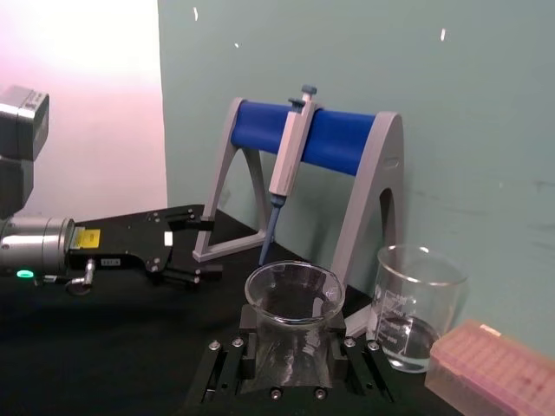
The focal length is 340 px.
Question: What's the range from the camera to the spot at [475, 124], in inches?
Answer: approximately 14.4 in

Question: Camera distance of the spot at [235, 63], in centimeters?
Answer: approximately 69.3 cm

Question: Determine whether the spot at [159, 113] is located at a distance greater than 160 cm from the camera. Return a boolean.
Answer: false

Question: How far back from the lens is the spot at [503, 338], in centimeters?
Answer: approximately 35.6 cm

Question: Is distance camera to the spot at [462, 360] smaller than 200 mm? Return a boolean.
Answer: false

